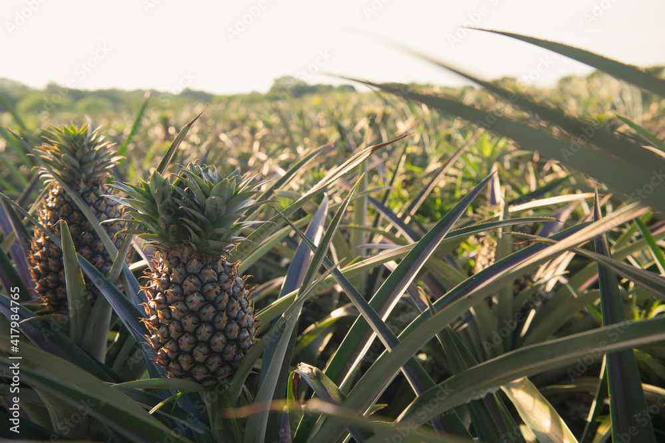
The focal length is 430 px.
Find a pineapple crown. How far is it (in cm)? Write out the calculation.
Position in the image: (192, 208)
Edges: (120, 201), (257, 206)
Apparent span = √((257 - 120)² + (206 - 201)²) = 137 px
Real span ≈ 16.1 cm
Distance from the camera = focal length · real span / apparent span = 430 · 16.1 / 137 = 50.5 cm
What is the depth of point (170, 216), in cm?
48.9
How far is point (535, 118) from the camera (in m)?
0.341
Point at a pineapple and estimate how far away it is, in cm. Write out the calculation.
Position in the image: (195, 271)
Edges: (187, 167), (207, 386)
Apparent span = √((207 - 187)² + (386 - 167)²) = 220 px
Real span ≈ 25.9 cm
Distance from the camera = focal length · real span / apparent span = 430 · 25.9 / 220 = 50.6 cm
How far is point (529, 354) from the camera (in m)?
0.368
